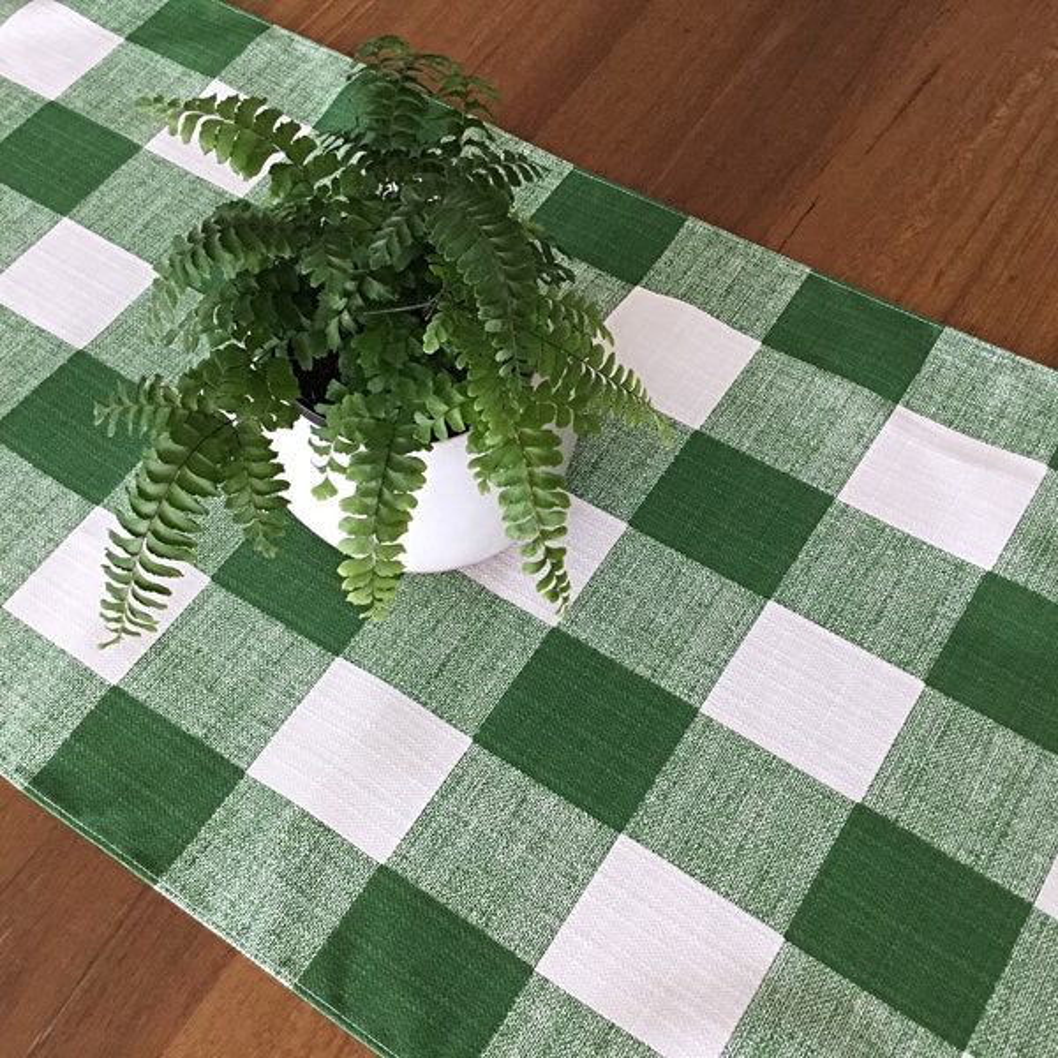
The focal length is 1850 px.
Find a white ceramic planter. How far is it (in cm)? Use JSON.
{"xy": [434, 515], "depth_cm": 62.6}
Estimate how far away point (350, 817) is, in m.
0.634
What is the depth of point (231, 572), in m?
0.686
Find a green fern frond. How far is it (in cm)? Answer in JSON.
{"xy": [163, 519], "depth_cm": 55.4}
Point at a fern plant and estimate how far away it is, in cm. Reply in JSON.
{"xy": [360, 334], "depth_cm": 56.6}
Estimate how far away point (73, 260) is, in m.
0.770
